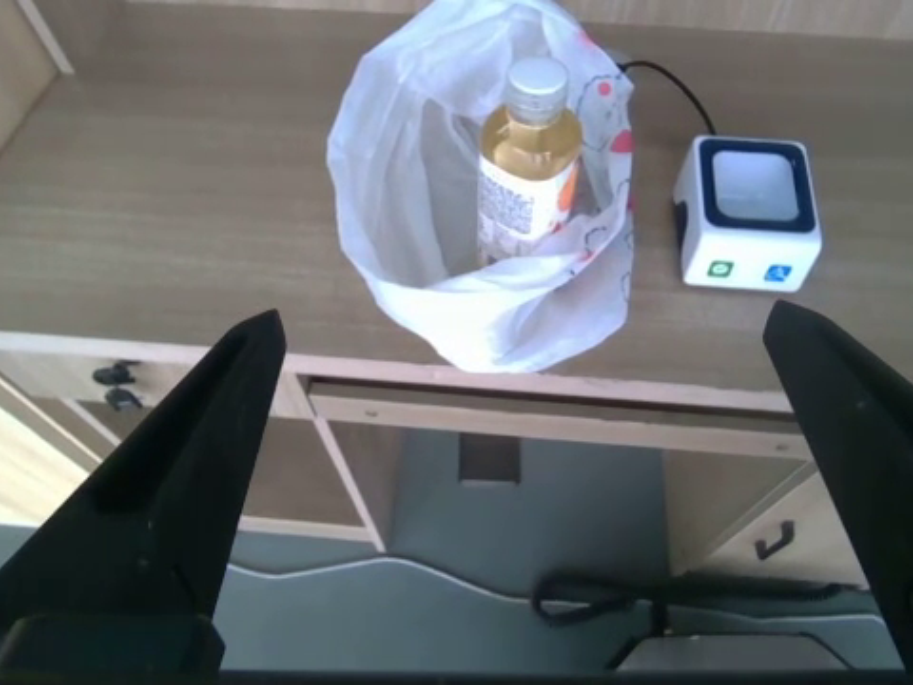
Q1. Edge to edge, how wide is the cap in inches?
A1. 1.4 inches

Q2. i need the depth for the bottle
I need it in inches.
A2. 15.5 inches

